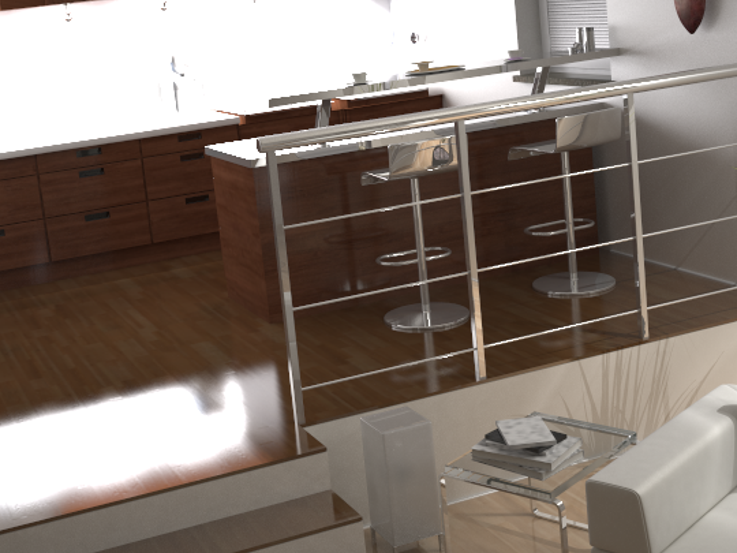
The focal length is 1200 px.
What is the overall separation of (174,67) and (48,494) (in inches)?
157

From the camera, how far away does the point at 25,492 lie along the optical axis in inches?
156

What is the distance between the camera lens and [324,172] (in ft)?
18.4

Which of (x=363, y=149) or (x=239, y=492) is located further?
(x=363, y=149)

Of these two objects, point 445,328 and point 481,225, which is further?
point 481,225

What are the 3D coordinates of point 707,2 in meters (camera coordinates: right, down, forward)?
(1.50, -1.22, 5.36)

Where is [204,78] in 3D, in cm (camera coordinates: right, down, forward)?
(-107, -129, 765)

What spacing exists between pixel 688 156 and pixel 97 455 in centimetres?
309

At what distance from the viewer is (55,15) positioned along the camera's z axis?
7.16 metres

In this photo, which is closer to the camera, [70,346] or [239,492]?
[239,492]

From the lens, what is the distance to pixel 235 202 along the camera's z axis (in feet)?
19.0

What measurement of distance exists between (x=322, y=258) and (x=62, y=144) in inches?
76.5

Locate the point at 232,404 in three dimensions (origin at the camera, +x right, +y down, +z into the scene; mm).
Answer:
(-523, 489, 4621)

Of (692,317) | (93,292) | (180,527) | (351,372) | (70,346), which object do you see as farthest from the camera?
(93,292)

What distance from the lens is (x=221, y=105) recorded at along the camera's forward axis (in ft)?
25.4

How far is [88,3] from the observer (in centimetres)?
724

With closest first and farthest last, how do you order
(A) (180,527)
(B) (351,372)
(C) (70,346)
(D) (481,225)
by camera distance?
(A) (180,527) → (B) (351,372) → (C) (70,346) → (D) (481,225)

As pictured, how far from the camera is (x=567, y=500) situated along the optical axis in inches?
183

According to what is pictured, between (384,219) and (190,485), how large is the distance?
2.18 metres

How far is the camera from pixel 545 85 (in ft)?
19.8

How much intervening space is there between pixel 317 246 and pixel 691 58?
1920 mm

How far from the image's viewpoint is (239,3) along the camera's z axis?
7.66 meters

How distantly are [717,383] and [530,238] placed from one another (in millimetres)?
1344
